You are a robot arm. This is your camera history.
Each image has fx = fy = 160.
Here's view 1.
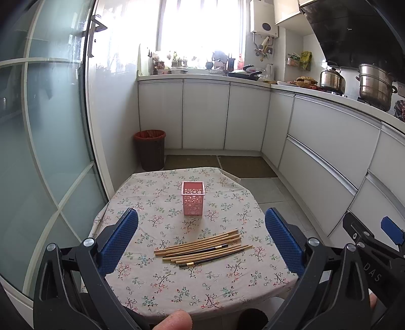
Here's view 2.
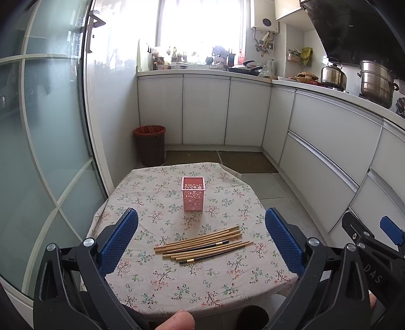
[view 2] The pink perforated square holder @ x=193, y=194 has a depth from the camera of 50.1 centimetres.
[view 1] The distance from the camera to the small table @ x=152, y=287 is 29.7 centimetres.
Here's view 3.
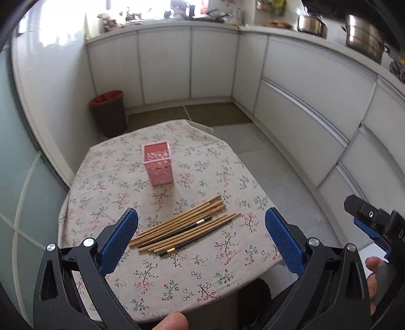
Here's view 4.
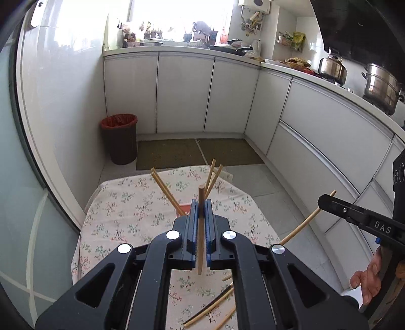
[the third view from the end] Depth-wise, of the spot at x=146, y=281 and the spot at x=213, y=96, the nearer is the spot at x=146, y=281.
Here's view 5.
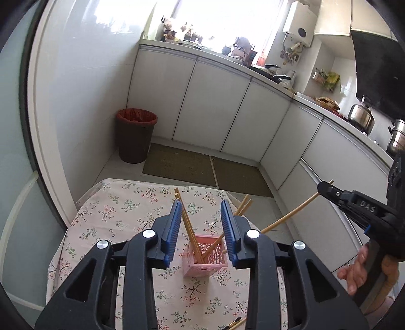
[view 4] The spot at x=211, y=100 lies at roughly 115.8 centimetres from the camera.
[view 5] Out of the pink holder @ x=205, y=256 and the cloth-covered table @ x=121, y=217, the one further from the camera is the cloth-covered table.
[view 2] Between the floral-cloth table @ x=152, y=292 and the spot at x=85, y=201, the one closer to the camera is the floral-cloth table @ x=152, y=292.
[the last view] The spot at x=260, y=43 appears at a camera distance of 123.3 centimetres.
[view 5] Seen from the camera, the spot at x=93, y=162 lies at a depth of 66.5 centimetres.
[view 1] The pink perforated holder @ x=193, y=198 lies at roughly 50.5 centimetres from the camera.
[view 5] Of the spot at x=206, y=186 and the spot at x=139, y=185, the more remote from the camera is the spot at x=206, y=186.
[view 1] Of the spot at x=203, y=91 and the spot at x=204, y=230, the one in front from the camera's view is the spot at x=204, y=230.
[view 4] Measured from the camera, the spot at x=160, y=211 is 47.1 centimetres away.
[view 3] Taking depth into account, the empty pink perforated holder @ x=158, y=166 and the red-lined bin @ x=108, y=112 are 78.4 centimetres apart.
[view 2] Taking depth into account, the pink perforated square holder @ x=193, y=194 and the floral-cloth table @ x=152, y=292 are 32.8 centimetres apart.
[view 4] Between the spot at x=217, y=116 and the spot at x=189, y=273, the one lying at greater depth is the spot at x=217, y=116.
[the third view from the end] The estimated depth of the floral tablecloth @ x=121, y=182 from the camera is 43.6 centimetres.
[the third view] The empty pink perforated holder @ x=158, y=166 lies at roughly 36.2 centimetres from the camera.
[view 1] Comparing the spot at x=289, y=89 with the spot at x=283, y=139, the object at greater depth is the spot at x=283, y=139.
